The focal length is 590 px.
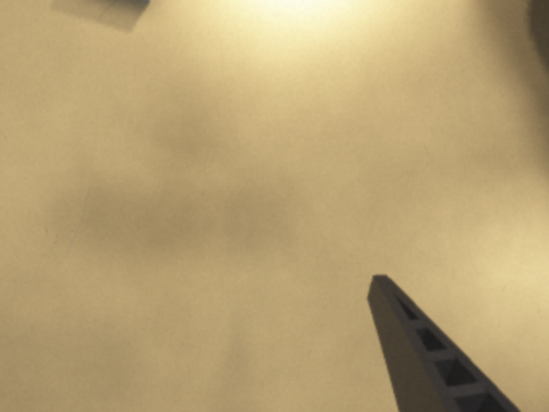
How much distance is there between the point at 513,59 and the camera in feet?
0.767

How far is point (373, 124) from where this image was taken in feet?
0.752

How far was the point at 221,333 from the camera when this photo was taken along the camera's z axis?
0.765 ft

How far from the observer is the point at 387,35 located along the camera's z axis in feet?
0.737

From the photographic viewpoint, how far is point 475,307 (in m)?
0.248

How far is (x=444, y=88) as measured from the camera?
0.231 metres
